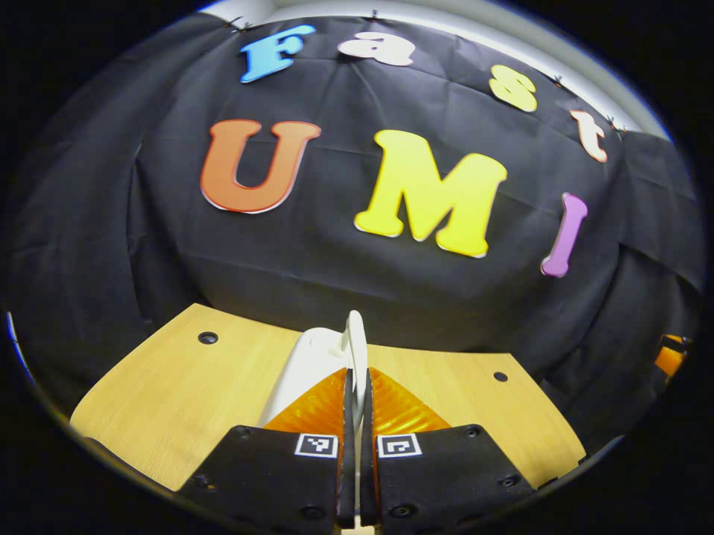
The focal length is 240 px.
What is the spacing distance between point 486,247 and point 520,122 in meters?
0.46

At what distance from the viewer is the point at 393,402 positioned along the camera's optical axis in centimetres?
9.4

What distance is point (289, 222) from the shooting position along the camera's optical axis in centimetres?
52.5

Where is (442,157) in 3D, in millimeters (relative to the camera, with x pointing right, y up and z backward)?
(199, 292, -471)

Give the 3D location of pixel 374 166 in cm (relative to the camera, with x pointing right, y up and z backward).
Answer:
(3.8, 25.7, -48.6)

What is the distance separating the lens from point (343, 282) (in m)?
0.56

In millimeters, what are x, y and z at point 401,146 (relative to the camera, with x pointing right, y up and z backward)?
(101, 315, -467)

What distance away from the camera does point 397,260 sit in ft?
1.77

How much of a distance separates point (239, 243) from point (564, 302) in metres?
1.02

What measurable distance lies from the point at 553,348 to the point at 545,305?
0.800 feet

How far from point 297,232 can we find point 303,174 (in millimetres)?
154

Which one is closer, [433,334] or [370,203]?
[370,203]

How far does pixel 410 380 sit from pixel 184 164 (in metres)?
0.89

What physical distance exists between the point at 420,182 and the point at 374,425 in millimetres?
524

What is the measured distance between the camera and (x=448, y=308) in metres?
0.58

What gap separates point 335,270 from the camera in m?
0.55

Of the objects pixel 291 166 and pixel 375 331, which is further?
pixel 375 331

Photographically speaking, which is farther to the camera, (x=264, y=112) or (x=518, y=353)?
(x=518, y=353)

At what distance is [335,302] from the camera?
0.58 metres

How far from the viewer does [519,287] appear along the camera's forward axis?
558mm

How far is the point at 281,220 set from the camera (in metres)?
0.52
